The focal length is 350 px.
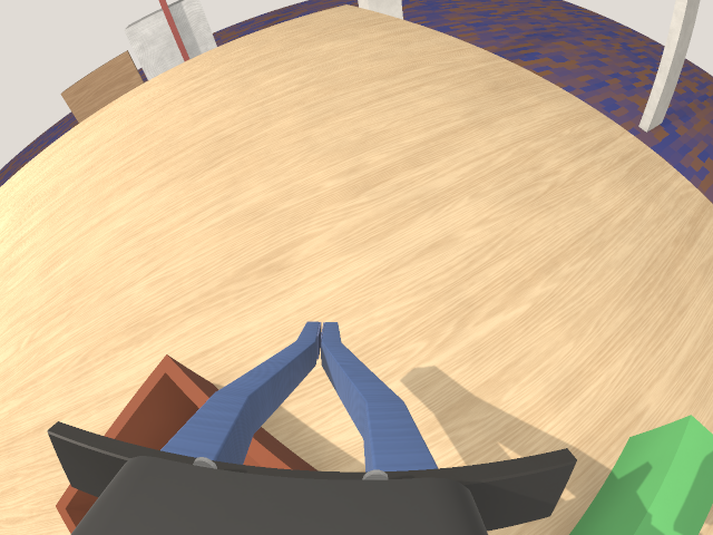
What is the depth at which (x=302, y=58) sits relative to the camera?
0.520 m

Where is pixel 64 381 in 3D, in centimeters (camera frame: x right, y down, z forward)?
(-26.9, 10.6, 22.6)

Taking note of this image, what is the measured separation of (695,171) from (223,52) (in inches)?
79.71

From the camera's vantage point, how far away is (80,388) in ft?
0.725

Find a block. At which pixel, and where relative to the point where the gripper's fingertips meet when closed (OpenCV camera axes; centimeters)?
[652,479], offset (16.0, 6.8, -7.1)

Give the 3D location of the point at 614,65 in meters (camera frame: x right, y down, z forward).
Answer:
(1.894, -1.463, 1.720)

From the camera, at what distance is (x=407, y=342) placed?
217 millimetres

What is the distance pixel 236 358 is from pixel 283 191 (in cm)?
16.4

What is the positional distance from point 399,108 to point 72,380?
447mm

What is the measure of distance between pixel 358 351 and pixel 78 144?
73.4 cm

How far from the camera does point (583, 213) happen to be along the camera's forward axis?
25.6 centimetres

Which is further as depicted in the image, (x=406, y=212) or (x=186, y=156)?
(x=186, y=156)

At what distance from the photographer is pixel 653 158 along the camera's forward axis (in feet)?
0.939

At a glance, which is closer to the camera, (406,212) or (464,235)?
(464,235)

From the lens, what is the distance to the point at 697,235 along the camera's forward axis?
0.222 meters

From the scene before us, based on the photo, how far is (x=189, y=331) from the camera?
0.242 meters

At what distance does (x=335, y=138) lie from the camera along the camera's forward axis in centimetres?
35.4

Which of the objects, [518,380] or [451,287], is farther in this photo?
[451,287]
